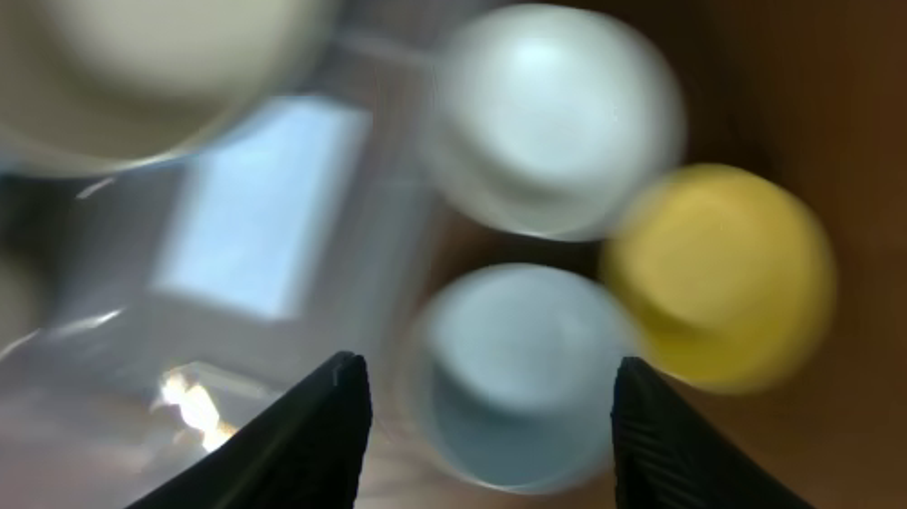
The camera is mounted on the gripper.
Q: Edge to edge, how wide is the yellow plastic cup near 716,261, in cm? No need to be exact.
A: It measures about 13cm.
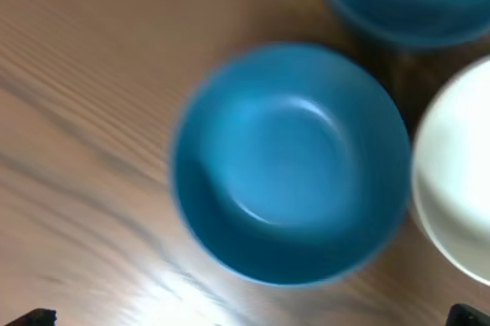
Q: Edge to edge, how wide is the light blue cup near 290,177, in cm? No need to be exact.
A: It measures about 16cm.
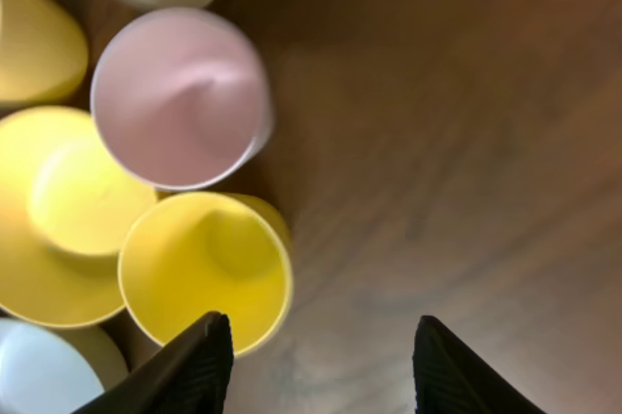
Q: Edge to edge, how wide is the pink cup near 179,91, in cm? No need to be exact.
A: It measures about 8cm.
